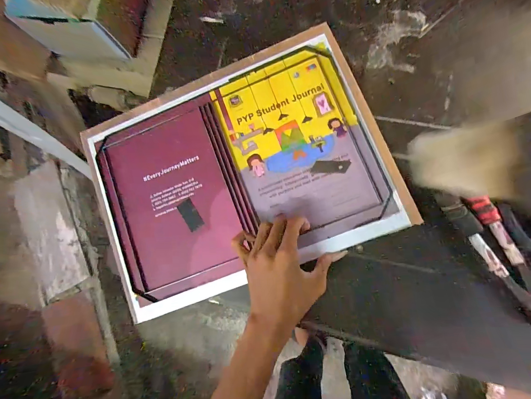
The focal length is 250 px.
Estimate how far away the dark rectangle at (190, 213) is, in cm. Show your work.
Edge pixels: (181, 200), (198, 228)
Actual size: about 4.8 cm
Size in the image = sqrt((198 - 181)^2 + (228 - 200)^2) = 33 px
Depth = focal length * actual size / size in the image = 250 * 4.8 / 33 = 36.4 cm
